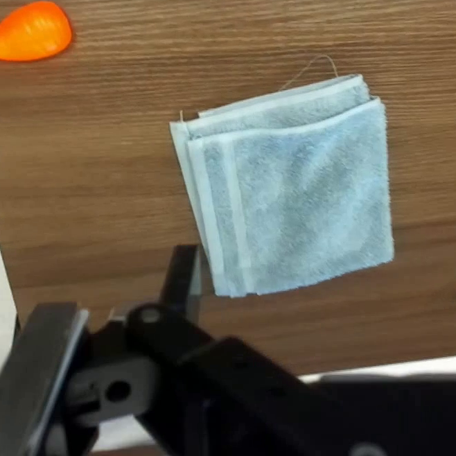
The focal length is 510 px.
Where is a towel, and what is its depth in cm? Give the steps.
Location: (303, 200)
Edges: (193, 213), (387, 165)
Size in the image = √((387 − 193)² + (213 − 165)²) = 200 px
Physical size ≈ 18.1 cm
Distance from the camera = focal length × physical size / size in the image = 510 × 18.1 / 200 = 46.2 cm
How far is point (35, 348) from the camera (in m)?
0.100
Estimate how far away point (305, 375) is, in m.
0.552
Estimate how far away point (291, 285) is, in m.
0.496
